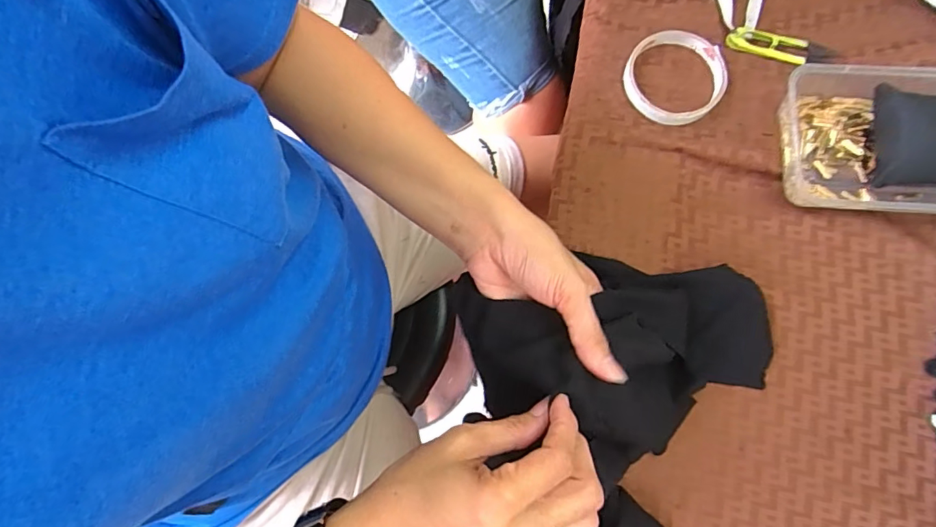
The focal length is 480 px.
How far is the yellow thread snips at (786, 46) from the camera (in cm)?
42.8
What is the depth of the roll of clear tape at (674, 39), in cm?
41.7
